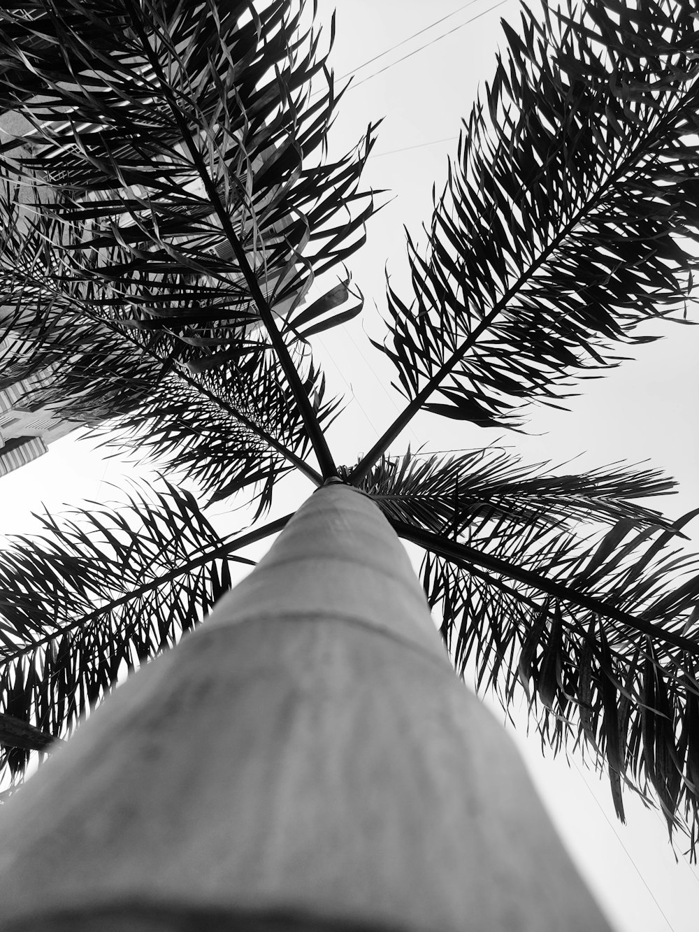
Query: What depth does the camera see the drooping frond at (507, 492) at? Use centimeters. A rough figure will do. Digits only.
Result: 369
